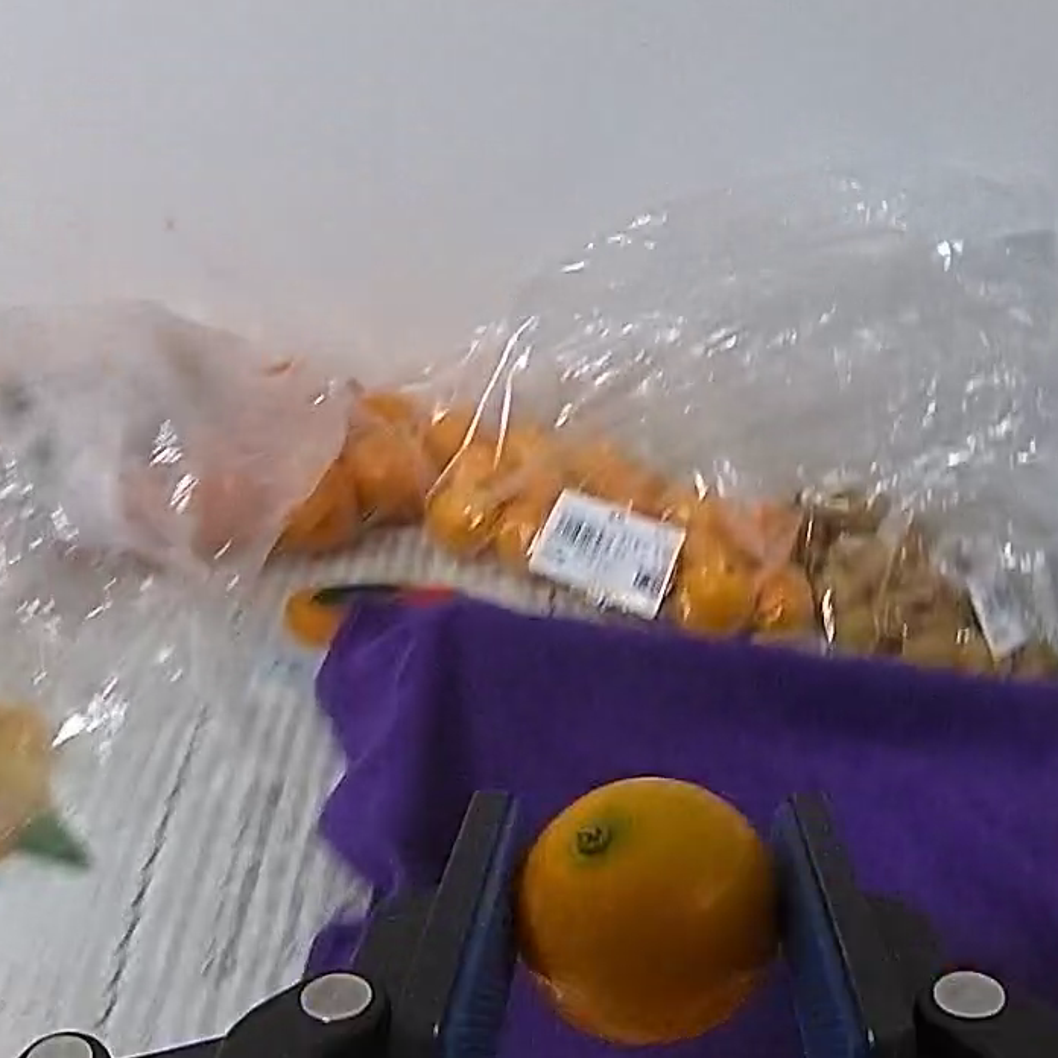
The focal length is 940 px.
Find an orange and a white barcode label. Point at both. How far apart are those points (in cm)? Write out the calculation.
Orange: at (649, 935), depth ≈ 10.1 cm
White barcode label: at (599, 551), depth ≈ 38.4 cm
Difference in the image plane ≈ 5.6 cm
Depth difference = 38.4 - 10.1 = 28.3 cm
Distance = √(difference in the image plane² + depth difference²) = √(5.6² + 28.3²) = 28.8 cm
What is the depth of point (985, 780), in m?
0.35
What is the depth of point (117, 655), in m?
0.28
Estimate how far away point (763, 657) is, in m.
0.34
